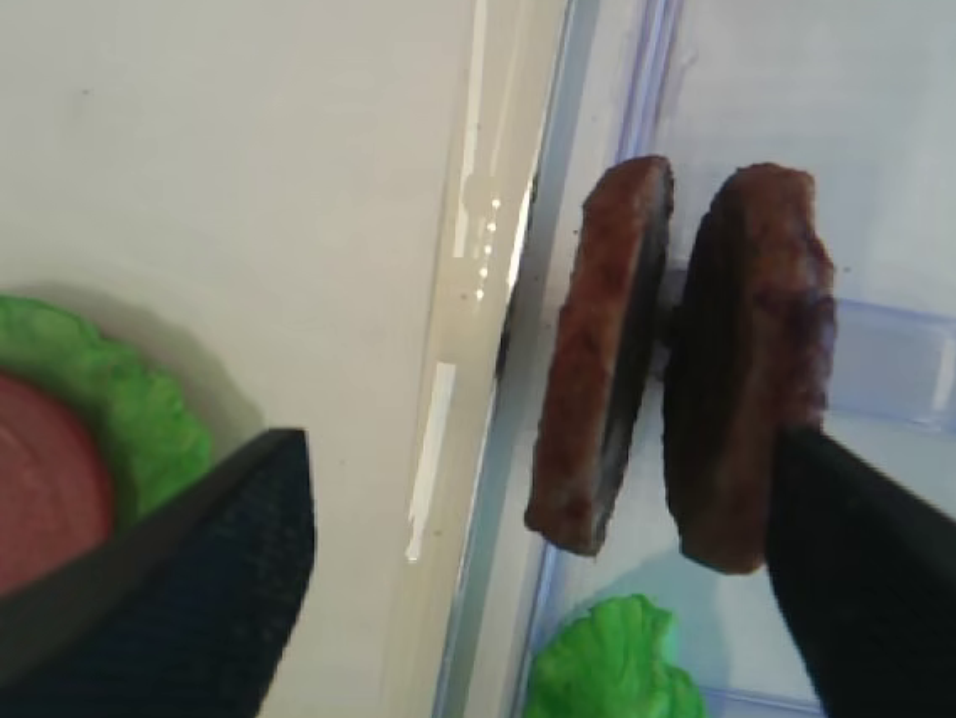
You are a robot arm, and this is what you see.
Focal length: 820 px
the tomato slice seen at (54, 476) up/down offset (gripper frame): down by 5.1 cm
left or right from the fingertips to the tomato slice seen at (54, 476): left
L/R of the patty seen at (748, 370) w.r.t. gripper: right
